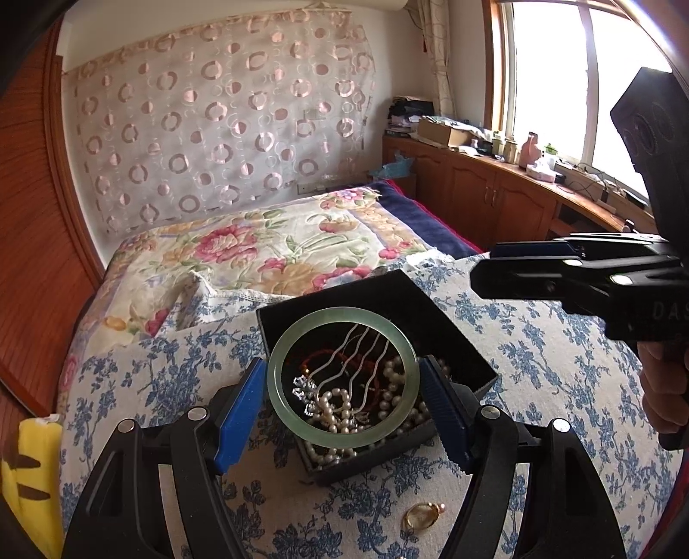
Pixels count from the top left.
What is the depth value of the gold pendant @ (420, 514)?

Around 12.0 cm.

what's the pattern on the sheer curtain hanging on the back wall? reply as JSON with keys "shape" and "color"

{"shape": "circles and rings", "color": "pink"}

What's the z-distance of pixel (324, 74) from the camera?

Around 142.1 cm.

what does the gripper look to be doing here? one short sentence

It is holding a pale green bangle over an open black box of jewelry.

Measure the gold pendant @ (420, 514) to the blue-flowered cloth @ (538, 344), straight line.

Around 20.8 cm.

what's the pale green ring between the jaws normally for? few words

worn on the wrist as jewelry

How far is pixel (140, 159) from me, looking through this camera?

Around 124.8 cm.

